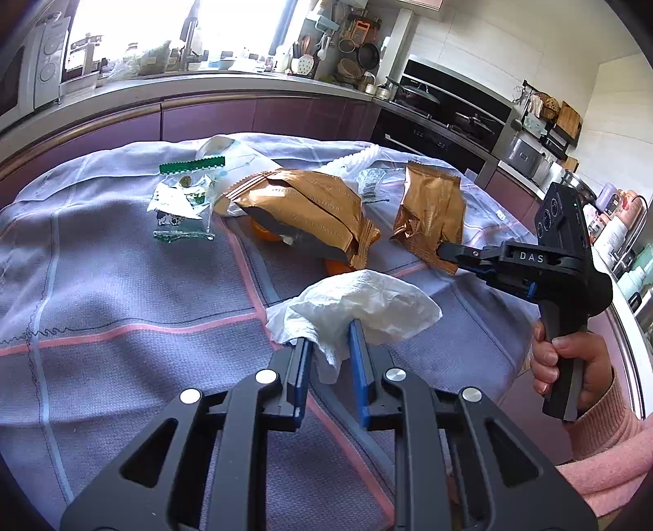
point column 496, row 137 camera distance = 1392 millimetres
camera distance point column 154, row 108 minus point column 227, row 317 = 249 millimetres
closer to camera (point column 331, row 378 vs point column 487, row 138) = point column 331, row 378
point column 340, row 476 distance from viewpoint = 88 millimetres
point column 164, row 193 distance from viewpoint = 156 millimetres
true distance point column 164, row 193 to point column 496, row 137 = 2053 millimetres
